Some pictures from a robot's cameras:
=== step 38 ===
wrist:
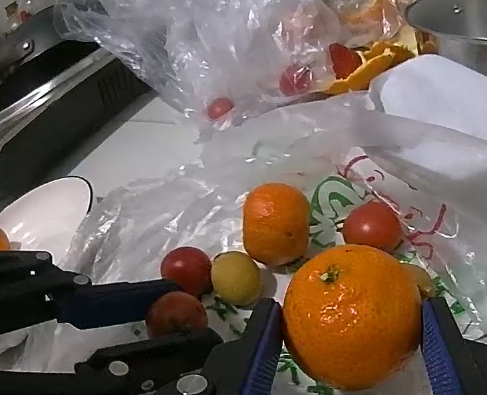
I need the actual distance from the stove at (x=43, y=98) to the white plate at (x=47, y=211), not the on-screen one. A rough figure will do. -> 6 inches
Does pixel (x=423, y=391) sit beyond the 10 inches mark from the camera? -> nope
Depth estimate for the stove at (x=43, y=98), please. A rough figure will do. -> 17 inches
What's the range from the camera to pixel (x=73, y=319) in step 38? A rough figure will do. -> 6 inches
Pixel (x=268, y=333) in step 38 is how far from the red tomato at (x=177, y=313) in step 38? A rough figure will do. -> 3 inches
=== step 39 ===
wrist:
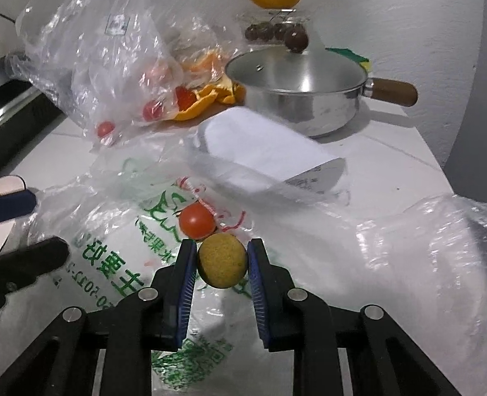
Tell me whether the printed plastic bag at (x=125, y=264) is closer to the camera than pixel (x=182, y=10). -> yep
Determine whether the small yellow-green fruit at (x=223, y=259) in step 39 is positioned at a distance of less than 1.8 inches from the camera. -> nope
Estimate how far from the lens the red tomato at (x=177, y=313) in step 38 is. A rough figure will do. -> 6 inches
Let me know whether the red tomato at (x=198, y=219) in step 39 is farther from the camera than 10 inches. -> nope
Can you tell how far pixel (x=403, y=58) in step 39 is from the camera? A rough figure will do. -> 17 inches
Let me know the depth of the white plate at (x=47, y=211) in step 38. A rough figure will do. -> 13 inches
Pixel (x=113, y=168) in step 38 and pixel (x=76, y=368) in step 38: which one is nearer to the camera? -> pixel (x=76, y=368) in step 38
